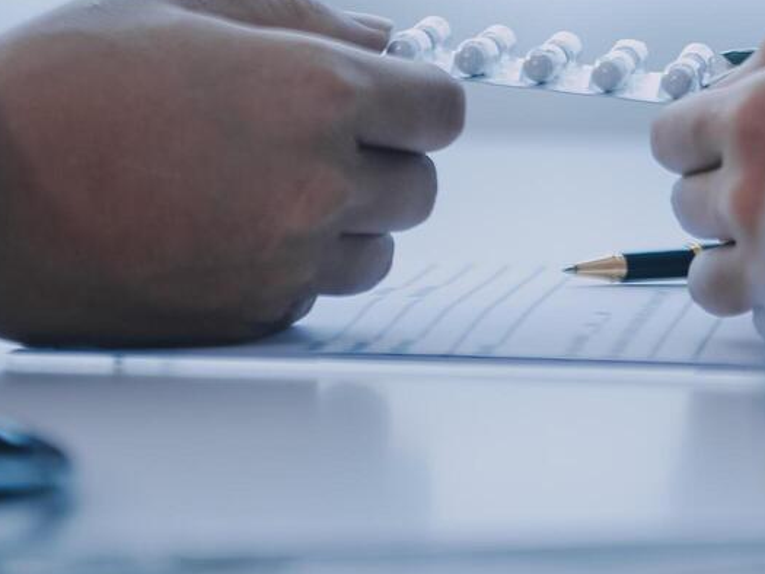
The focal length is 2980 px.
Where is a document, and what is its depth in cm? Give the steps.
Position in the image: (496, 322)
Edges: (13, 360), (746, 322)
Apparent span = sqrt((746 - 13)^2 + (360 - 322)^2) = 734 px
Real span: about 15.6 cm
Depth = focal length * real span / apparent span = 2980 * 15.6 / 734 = 63.3 cm
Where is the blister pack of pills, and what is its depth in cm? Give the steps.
Position in the image: (560, 63)
Edges: (388, 45), (739, 63)
Apparent span = sqrt((739 - 388)^2 + (63 - 45)^2) = 351 px
Real span: about 7.9 cm
Depth = focal length * real span / apparent span = 2980 * 7.9 / 351 = 67.1 cm
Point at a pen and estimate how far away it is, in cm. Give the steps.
Position in the image: (641, 264)
Edges: (569, 273), (720, 246)
Apparent span = sqrt((720 - 569)^2 + (273 - 246)^2) = 153 px
Real span: about 3.6 cm
Depth = focal length * real span / apparent span = 2980 * 3.6 / 153 = 70.1 cm
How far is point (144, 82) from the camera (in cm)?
61.8
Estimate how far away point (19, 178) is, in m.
0.612
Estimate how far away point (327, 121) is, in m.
0.624
